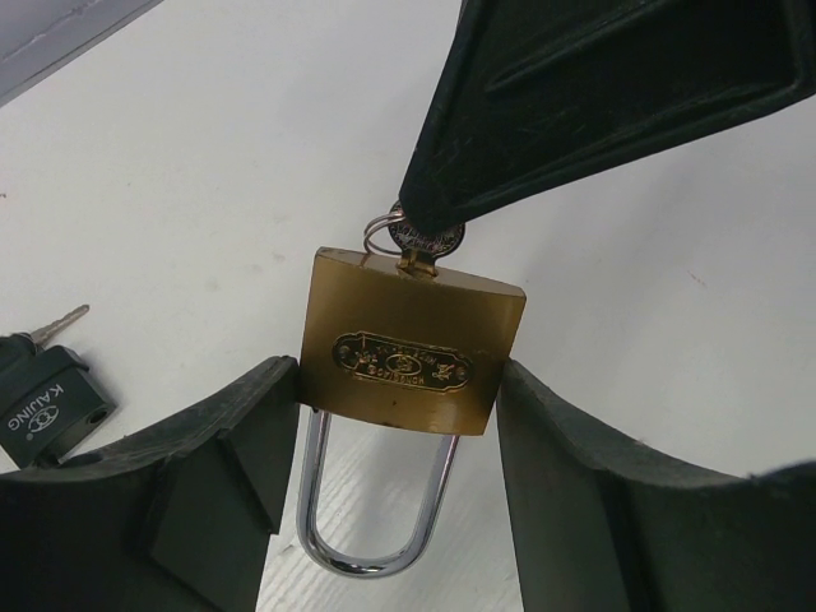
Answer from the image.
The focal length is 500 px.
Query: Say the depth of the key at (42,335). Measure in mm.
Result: 312 millimetres
